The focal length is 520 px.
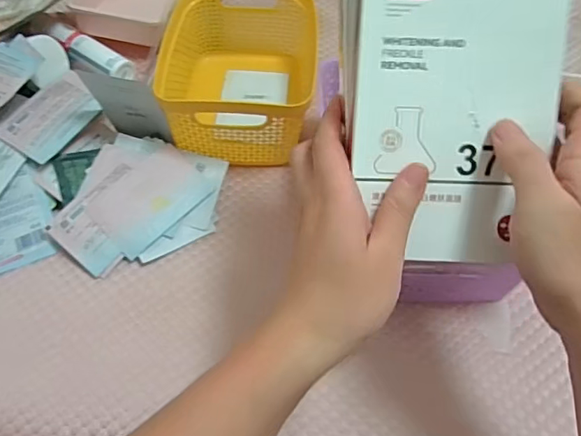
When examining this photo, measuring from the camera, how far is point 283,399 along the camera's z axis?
30.2 cm

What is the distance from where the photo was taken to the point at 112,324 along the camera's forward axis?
19.07 inches

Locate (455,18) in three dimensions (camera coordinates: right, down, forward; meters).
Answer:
(0.101, -0.124, 0.322)

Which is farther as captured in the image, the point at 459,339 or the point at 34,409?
the point at 459,339

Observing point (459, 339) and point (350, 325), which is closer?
point (350, 325)

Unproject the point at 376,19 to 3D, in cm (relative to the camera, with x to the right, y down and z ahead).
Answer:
(5.2, -12.2, 31.6)

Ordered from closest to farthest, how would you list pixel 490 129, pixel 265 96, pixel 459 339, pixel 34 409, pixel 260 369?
pixel 260 369
pixel 490 129
pixel 34 409
pixel 459 339
pixel 265 96

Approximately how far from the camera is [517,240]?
1.026 ft

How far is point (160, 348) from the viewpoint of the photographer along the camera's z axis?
0.476 m

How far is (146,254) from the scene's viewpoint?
20.32 inches

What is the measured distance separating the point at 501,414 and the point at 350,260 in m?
0.243

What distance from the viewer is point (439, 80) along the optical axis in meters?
0.332

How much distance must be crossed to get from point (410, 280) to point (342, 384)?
0.109m

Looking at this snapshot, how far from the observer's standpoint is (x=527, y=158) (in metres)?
0.314

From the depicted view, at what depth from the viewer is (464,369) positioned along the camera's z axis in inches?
19.08

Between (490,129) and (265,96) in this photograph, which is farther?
(265,96)

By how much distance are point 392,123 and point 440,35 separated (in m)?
0.061

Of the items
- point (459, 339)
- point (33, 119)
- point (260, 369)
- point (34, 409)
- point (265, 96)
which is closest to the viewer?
point (260, 369)

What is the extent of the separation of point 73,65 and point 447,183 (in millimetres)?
521

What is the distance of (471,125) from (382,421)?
255mm

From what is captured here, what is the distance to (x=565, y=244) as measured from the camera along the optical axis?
0.299 m

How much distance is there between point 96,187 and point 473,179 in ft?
1.213

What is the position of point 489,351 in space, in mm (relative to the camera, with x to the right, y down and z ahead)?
(172, 114, 494)
